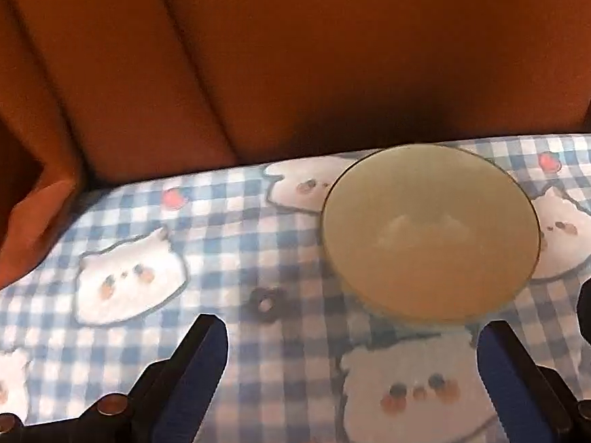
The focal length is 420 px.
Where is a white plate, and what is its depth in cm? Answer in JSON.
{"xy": [430, 232], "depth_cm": 27.4}
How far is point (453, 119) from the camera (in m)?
0.358
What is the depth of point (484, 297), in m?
0.213
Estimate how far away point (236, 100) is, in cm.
30.8
